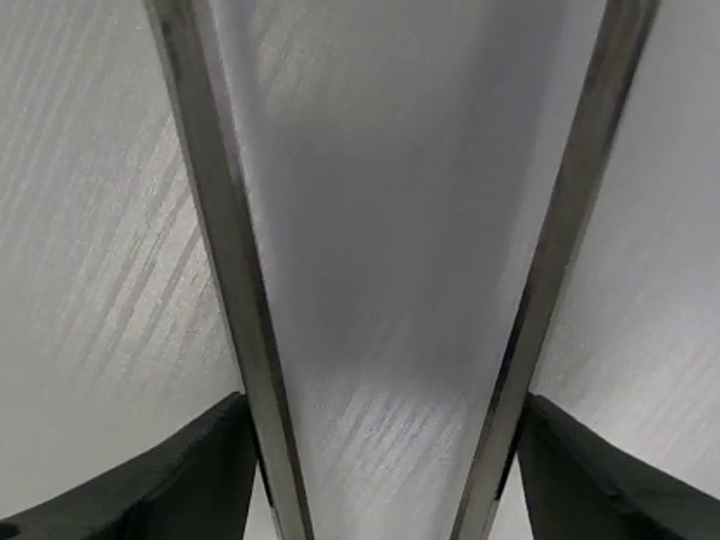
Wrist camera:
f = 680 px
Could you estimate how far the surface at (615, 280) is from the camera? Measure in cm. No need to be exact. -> 13 centimeters.
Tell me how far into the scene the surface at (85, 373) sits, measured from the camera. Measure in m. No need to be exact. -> 0.15 meters.
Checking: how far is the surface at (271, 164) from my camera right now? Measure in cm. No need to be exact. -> 13 centimeters.
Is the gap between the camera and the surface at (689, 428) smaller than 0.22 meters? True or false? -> True.
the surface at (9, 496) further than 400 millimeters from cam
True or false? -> False.
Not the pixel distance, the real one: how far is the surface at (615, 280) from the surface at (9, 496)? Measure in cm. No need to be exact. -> 15 centimeters.
